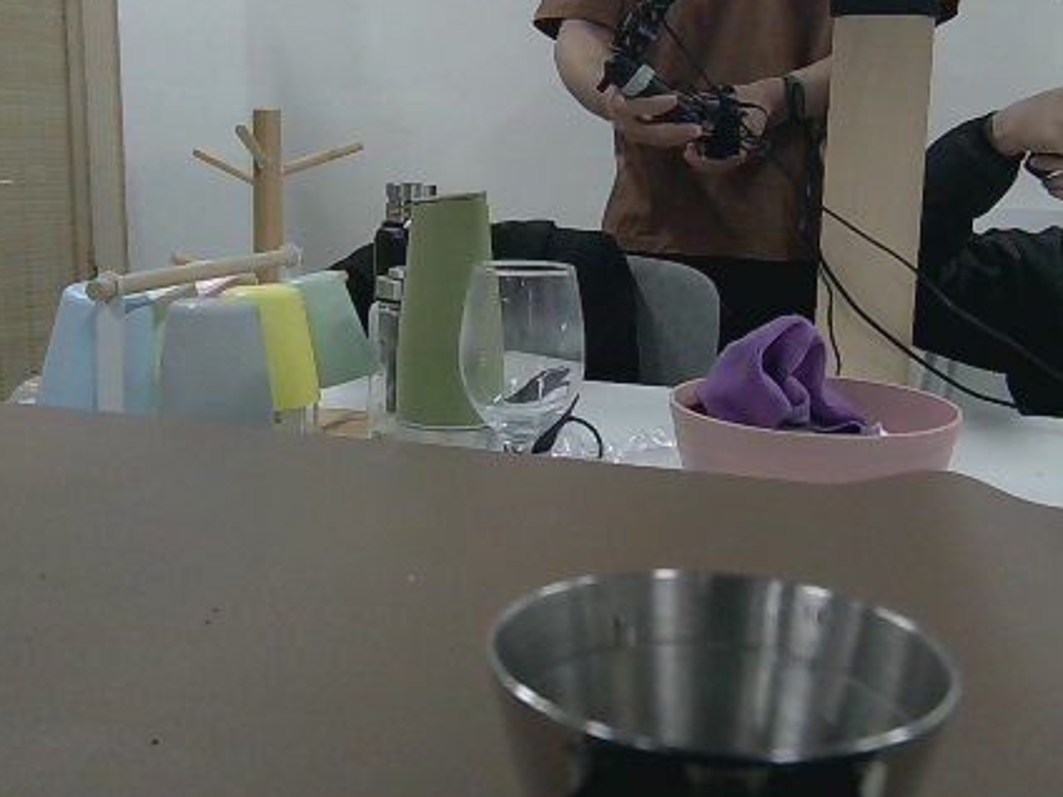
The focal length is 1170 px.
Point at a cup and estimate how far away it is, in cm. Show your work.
Location: (733, 795)
Edge pixels: (515, 758), (926, 758)
Span in the image = 926 − 515 = 411 px
True span ≈ 3.8 cm
Distance from the camera = focal length × true span ÷ span in the image = 1170 × 3.8 ÷ 411 = 10.8 cm
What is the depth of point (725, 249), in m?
1.612
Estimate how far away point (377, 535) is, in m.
0.487
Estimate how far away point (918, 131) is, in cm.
112.7
